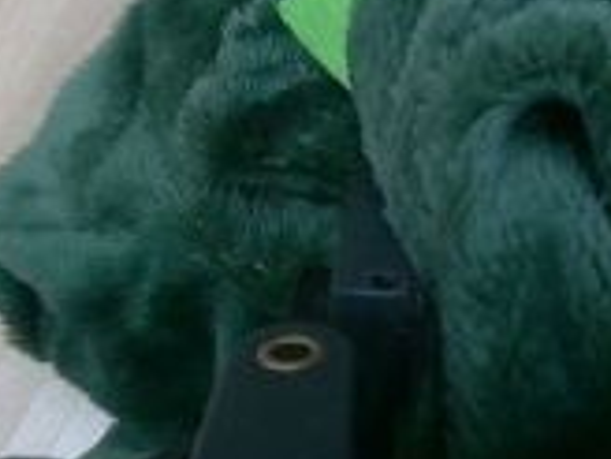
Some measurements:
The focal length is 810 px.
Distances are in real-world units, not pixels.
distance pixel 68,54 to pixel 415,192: 13.4 centimetres
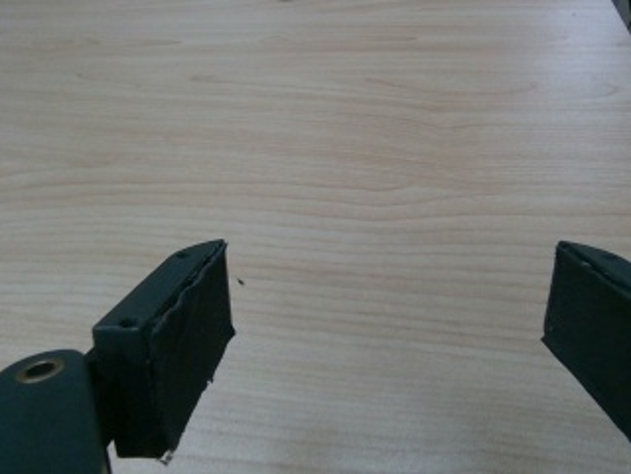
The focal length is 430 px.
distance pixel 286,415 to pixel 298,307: 3.8 centimetres
